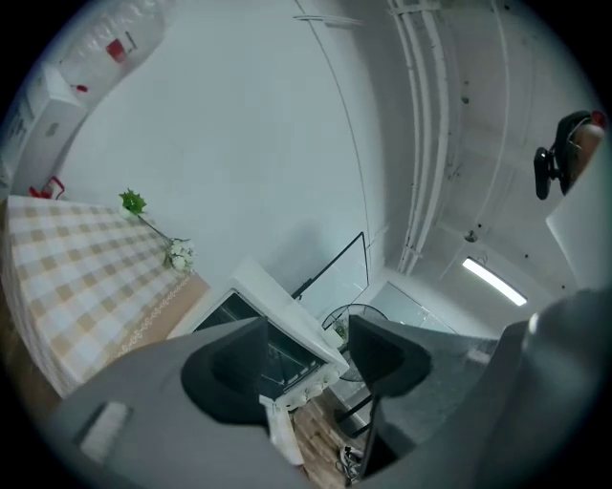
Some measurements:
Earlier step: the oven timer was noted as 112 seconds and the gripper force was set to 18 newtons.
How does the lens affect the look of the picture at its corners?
The wide fisheye view leaves the corners dark and rounded.
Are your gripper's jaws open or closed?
Open
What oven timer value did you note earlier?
The oven timer was noted as 112 seconds.
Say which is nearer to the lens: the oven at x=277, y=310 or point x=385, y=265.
the oven at x=277, y=310
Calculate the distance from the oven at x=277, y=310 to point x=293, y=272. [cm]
about 102.0 cm
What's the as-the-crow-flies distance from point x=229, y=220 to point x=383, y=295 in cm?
about 299.9 cm
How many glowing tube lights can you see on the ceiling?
One
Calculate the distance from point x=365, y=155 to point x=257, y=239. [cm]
about 122.5 cm
